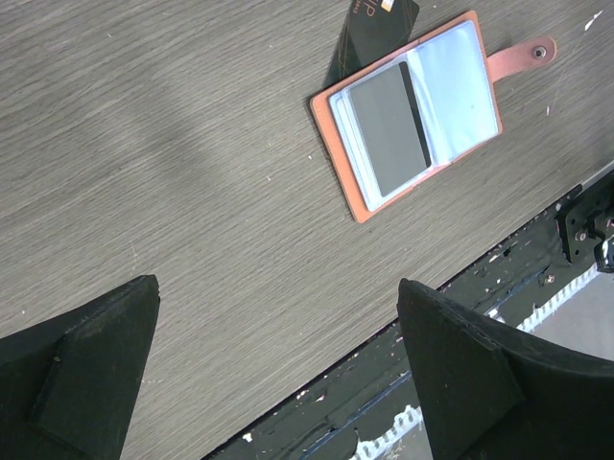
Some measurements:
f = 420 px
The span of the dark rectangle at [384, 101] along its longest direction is 85 mm.
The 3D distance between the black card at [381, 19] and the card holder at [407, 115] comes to 70 mm.
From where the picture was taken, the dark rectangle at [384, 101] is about 301 mm away.
